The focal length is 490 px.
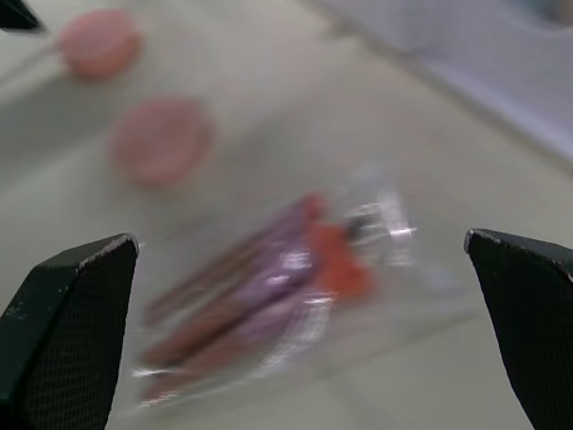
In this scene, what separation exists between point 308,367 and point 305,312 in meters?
0.024

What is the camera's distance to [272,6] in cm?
34.1

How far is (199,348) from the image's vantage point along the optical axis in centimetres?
20.7

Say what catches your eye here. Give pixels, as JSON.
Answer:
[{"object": "organizer", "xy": [486, 30]}]

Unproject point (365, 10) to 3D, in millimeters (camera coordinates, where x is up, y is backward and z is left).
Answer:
(118, -286, -45)

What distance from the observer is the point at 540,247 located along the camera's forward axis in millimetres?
84

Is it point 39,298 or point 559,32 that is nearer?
point 39,298

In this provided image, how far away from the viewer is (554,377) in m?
0.076

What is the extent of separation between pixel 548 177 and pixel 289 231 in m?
0.127

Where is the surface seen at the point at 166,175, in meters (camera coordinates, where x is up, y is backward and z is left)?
(0.022, -0.266, 0.065)

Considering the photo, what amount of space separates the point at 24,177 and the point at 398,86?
0.742 feet

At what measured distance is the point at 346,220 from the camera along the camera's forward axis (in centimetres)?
24.0

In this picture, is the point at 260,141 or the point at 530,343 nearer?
the point at 530,343

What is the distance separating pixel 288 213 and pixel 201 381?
8.8 centimetres

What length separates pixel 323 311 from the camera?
0.712 ft

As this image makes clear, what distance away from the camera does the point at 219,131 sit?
0.285 metres

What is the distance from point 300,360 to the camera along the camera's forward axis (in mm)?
207

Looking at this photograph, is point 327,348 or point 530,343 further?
point 327,348
